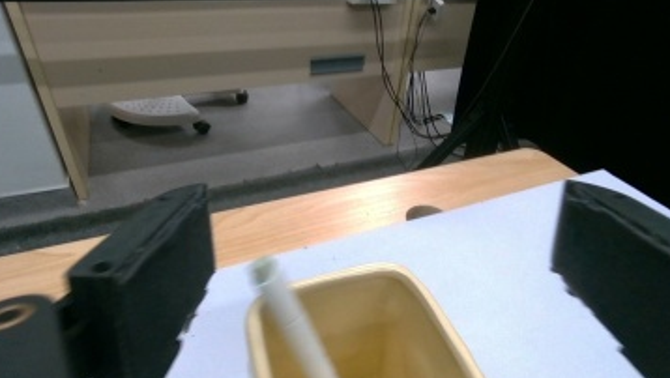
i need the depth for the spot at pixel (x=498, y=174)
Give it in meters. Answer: 0.518 m.
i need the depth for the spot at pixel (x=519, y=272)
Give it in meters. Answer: 0.354 m.
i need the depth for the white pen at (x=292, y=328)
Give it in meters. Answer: 0.171 m.
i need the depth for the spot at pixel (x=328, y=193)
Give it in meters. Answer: 0.463 m.
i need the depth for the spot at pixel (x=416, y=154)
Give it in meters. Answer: 1.730 m.
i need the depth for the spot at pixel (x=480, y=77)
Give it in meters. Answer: 1.396 m.
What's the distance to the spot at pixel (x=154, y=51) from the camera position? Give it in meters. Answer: 1.194 m.
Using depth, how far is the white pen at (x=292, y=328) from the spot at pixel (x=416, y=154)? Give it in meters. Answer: 1.615 m.
